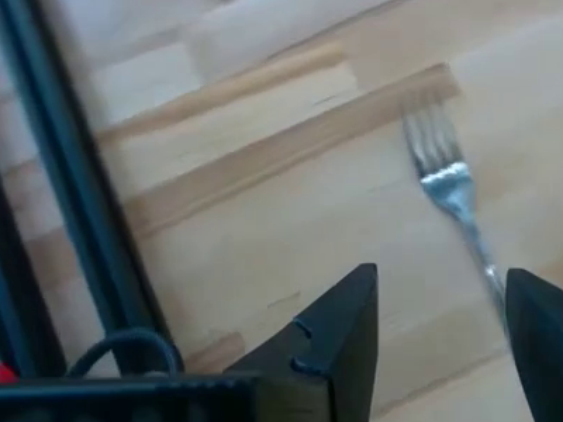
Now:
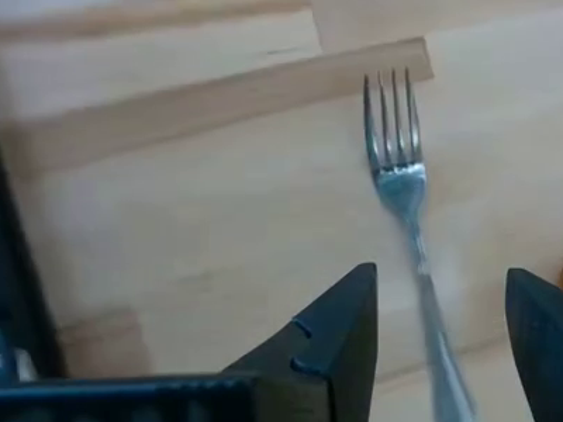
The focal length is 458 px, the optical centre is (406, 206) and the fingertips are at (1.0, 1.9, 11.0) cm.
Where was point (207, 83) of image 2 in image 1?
[275, 136]
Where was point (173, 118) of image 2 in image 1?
[254, 168]
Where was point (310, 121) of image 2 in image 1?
[361, 150]
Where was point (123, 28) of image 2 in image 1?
[207, 107]
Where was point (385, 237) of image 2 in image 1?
[446, 238]
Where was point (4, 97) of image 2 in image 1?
[128, 178]
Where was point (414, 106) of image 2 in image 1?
[448, 120]
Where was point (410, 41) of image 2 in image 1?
[434, 67]
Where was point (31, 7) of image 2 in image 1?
[140, 107]
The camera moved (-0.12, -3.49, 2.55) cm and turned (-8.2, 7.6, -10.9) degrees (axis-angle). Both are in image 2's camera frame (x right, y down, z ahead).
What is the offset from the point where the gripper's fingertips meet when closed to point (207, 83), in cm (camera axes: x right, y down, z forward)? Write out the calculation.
Same point in image 1: (275, 136)
Lens distortion: small
With the camera's turn undone = (275, 136) rotated by (8.2, -7.6, 10.9) degrees = (224, 30)
Shift in y = 30 − 83 = -53 px
Pixels from centre = 30 − 206 = -176 px
Depth = (focal length × move down − pixels from centre × move ahead) / shift = (458 × (-3.49) − (-176) × 2.55) / (-53) = (-1598.42 − (-448.8)) / (-53) = -1149.62 / (-53) = 21.7 cm
Right of the camera = (x − centre x) × depth / focal length = (207 − 406) × 21.7 / 458 = -9.4 cm
Down from the camera = (y − centre y) × depth / focal length = (83 − 206) × 21.7 / 458 = -5.8 cm
From the fingertips = (right, down, depth) − fingertips = (-9.4, -5.8, 21.7) − (1.0, 1.9, 11.0) = (-10.4, -7.7, 10.7) cm
Between the fingers? no
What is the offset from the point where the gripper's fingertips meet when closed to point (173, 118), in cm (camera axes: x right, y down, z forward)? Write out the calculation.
Same point in image 1: (254, 168)
Lens distortion: small
With the camera's turn undone = (254, 168) rotated by (8.2, -7.6, 10.9) degrees = (195, 60)
Shift in y = 60 − 118 = -58 px
Pixels from centre = 60 − 206 = -146 px
Depth = (focal length × move down − pixels from centre × move ahead) / shift = (458 × (-3.49) − (-146) × 2.55) / (-58) = (-1598.42 − (-372.3)) / (-58) = -1226.12 / (-58) = 21.1 cm
Right of the camera = (x − centre x) × depth / focal length = (173 − 406) × 21.1 / 458 = -10.7 cm
Down from the camera = (y − centre y) × depth / focal length = (118 − 206) × 21.1 / 458 = -4.1 cm
From the fingertips = (right, down, depth) − fingertips = (-10.7, -4.1, 21.1) − (1.0, 1.9, 11.0) = (-11.7, -6.0, 10.1) cm
Between the fingers? no
